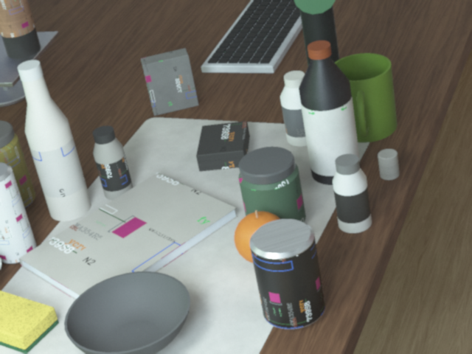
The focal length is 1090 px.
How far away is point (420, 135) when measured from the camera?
1.575 metres

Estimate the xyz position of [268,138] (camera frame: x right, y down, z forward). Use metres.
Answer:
(0.048, -0.058, 1.639)

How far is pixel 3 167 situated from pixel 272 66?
56.5cm

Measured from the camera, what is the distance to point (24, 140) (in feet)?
5.785

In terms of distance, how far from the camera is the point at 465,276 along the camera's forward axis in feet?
7.359

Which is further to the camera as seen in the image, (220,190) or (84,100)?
(84,100)

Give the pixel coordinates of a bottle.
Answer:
(110, 163)

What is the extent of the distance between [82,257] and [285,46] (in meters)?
0.623

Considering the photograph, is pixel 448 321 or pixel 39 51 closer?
pixel 39 51

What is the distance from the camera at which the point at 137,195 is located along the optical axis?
5.034 feet

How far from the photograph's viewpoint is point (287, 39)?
1.890 meters

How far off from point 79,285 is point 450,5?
0.916 m

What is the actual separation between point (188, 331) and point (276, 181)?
0.223 metres

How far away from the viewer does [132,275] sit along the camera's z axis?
4.352 feet

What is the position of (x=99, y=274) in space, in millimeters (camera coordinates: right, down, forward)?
(-173, 124, 1386)

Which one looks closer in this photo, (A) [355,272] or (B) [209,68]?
(A) [355,272]

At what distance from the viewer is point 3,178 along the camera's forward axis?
55.09 inches

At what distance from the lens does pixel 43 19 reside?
2.192 meters
